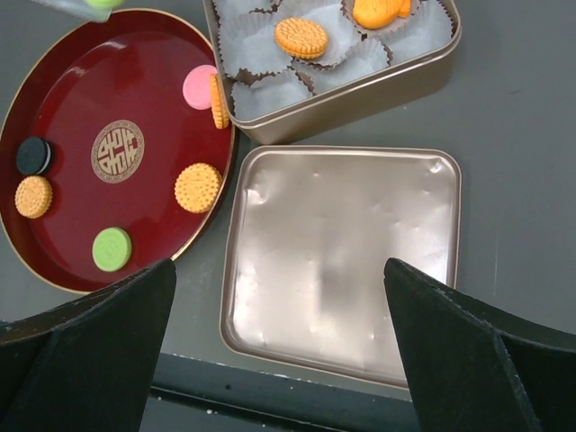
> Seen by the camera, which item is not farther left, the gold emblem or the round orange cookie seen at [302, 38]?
the round orange cookie
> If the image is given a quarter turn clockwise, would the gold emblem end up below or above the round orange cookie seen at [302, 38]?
above
